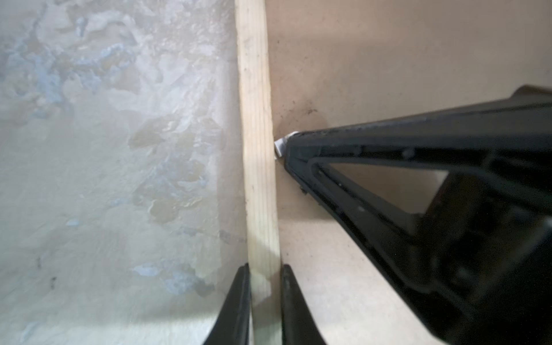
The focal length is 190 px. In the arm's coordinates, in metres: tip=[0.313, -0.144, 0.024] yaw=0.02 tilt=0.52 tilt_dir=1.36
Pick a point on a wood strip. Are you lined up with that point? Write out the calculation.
Wood strip: at (267, 326)
Going straight down, the gripper lands at: (260, 266)
Offset right in the image ≈ -0.002 m
Offset up in the image ≈ 0.000 m
Image right, in the arm's axes = (cos(yaw), sin(yaw)) = (cos(0.02), sin(0.02)) = (1.000, 0.020)
Image up, in the arm's axes = (-sin(yaw), cos(yaw)) = (-0.020, 1.000)
Move = offset right × image right + offset up × image up = -0.002 × (1.000, 0.020) + 0.000 × (-0.020, 1.000) = (-0.002, 0.000) m
Goal = tip + move = (0.313, -0.144) + (-0.002, 0.000) = (0.311, -0.144) m
Length of the move = √((-0.002)² + 0.000²) = 0.002 m
Lined up (within 0.02 m)? 0.002 < 0.02, so yes
